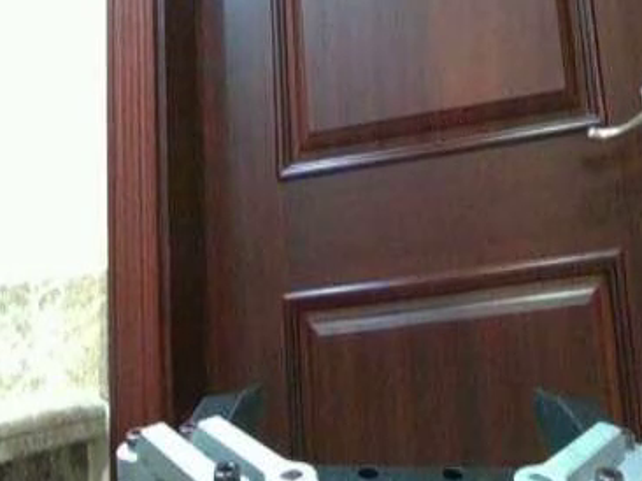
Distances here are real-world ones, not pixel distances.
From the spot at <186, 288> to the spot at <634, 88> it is 642 mm.
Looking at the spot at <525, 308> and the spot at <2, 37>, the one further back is the spot at <2, 37>.
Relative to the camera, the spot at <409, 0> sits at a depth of 821 mm.
